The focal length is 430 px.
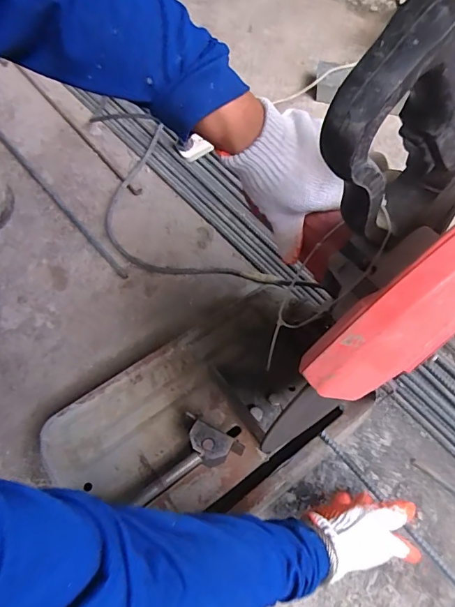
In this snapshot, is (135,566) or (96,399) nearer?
(135,566)

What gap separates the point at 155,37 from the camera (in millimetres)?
306

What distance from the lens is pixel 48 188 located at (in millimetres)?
865

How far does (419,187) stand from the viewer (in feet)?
1.13

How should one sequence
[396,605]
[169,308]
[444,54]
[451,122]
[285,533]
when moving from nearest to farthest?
1. [444,54]
2. [451,122]
3. [285,533]
4. [396,605]
5. [169,308]

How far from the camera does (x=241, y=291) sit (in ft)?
2.56

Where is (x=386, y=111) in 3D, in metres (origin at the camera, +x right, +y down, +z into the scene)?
(0.077, -0.093, 0.207)

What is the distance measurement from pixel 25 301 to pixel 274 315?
0.43m

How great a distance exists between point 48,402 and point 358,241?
1.684ft

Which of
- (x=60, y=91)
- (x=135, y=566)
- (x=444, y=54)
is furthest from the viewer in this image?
(x=60, y=91)

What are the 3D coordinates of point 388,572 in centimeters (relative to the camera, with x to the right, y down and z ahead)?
(21.3, 35.6, 56.5)

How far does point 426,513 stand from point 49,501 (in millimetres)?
544

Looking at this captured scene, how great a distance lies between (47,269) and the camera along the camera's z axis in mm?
774

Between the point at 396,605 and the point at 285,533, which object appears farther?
the point at 396,605

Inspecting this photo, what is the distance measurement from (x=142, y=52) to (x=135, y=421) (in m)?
0.44

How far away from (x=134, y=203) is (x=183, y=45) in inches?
23.02

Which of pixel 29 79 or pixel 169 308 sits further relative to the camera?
pixel 29 79

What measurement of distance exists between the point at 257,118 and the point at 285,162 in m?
0.04

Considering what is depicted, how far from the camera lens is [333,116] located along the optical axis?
0.702 ft

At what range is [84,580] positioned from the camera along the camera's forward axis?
26.3 cm

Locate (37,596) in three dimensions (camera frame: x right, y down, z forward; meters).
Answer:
(-0.107, 0.165, 0.239)

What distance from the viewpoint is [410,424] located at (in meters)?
0.67

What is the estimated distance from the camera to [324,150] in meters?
0.24
